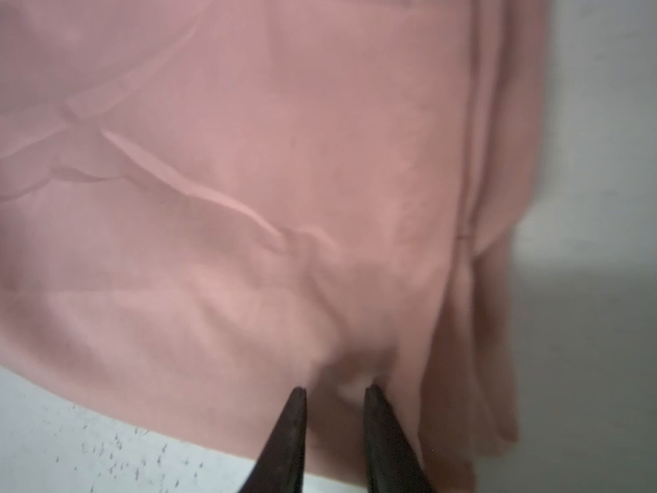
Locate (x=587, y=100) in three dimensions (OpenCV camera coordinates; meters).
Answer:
(0.076, -0.040, 0.078)

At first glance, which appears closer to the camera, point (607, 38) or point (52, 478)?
point (607, 38)

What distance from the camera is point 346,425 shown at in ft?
0.324

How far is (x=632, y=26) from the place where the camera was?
0.075 m

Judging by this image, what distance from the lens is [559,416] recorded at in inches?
3.00

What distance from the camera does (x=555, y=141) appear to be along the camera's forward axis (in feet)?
0.264

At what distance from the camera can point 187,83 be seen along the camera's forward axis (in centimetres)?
12.3

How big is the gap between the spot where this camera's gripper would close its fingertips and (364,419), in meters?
0.012

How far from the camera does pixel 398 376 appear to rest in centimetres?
9.2

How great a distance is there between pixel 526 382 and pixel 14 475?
30.2cm

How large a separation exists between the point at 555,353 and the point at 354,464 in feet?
0.237

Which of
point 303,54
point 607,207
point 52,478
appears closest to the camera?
point 607,207

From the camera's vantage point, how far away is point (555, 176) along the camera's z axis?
0.262 feet

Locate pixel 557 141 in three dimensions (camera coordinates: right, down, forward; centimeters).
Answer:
(6.9, -3.0, 8.0)

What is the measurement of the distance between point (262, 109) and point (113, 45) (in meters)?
0.101

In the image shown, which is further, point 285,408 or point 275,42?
point 275,42

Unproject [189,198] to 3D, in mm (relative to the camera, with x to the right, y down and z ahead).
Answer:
(-58, -19, 118)

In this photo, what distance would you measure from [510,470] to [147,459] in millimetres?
159

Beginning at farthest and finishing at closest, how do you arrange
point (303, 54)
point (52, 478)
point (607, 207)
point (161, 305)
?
1. point (52, 478)
2. point (161, 305)
3. point (303, 54)
4. point (607, 207)

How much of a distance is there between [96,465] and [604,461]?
224mm

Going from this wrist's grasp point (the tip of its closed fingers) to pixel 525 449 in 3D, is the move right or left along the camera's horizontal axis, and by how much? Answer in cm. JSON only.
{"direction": "right", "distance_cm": 5.5}

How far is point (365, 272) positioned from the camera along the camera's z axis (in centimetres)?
9.8

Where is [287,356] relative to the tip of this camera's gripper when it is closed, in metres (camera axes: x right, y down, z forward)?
(-0.018, -0.008, 0.015)

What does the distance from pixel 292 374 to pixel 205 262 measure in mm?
55

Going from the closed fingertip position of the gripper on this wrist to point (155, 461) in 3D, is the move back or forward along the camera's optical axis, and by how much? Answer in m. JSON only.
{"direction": "forward", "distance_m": 0.043}

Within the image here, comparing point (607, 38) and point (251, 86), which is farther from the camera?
point (251, 86)

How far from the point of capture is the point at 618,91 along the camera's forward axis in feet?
0.248
